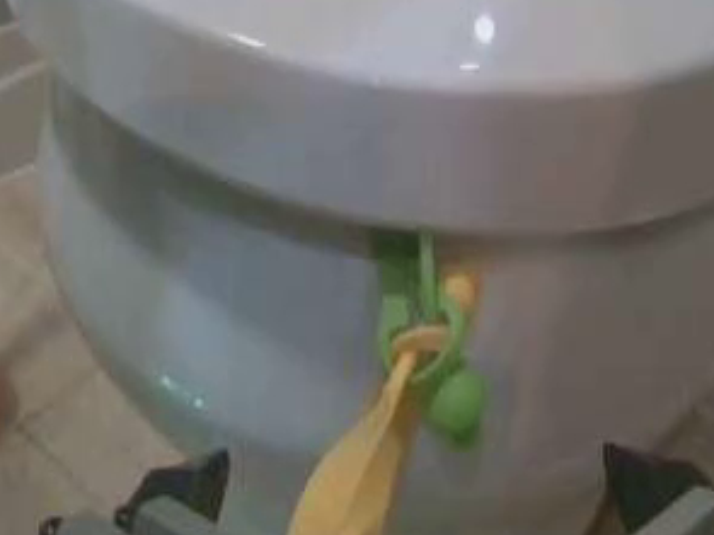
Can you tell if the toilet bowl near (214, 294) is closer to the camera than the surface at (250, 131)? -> No.
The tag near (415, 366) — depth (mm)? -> 243 millimetres.
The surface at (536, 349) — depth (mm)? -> 265 millimetres.
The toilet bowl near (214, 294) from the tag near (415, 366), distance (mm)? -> 78 millimetres.
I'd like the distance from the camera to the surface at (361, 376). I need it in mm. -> 270 millimetres.
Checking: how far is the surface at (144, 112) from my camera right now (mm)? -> 247 millimetres.
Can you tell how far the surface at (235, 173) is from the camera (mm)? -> 243 millimetres.
